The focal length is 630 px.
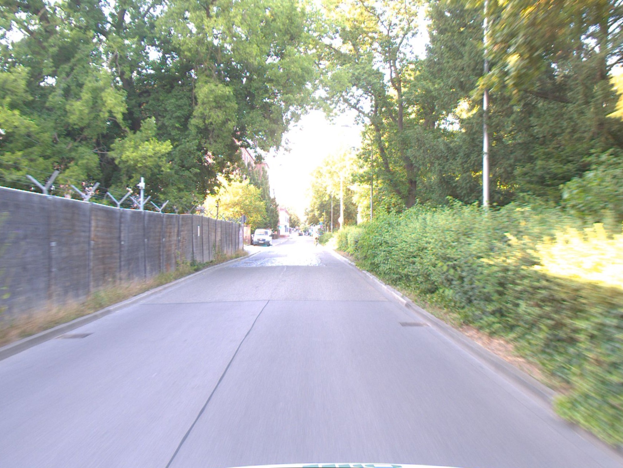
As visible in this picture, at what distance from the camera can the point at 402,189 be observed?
41077 mm

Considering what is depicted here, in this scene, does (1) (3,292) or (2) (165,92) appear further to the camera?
(2) (165,92)

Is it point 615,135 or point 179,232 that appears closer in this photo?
point 615,135

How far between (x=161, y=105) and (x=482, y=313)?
19483mm

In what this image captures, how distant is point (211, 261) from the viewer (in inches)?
1215

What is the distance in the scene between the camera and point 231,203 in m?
75.3

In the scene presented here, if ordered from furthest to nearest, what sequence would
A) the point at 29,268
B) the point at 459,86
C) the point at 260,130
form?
1. the point at 260,130
2. the point at 459,86
3. the point at 29,268

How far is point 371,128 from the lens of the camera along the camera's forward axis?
40070 millimetres

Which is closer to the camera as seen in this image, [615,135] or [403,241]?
[615,135]

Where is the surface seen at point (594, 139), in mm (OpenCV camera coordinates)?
(6701, -2124, 14767)

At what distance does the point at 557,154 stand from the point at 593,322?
31.8 ft

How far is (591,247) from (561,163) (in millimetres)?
9146

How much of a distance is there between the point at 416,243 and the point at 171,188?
11.7m

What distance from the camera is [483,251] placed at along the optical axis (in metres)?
9.41

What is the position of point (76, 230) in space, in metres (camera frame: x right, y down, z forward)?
(-4.75, -0.07, 12.73)

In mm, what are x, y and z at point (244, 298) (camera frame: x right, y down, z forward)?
(-1649, 1522, 15490)

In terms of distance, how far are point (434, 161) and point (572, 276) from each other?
12438 millimetres

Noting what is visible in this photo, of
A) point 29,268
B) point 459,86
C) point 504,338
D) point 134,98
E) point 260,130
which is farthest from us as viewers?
point 134,98

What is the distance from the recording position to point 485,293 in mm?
9309

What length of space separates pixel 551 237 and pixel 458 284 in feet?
7.55

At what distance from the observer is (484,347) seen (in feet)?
26.7

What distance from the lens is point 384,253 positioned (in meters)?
18.2

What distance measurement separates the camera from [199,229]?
27127mm
